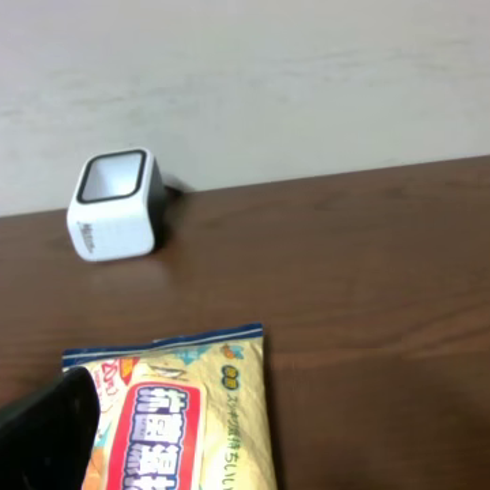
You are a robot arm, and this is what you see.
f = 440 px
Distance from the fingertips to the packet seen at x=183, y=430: 0.167 metres.
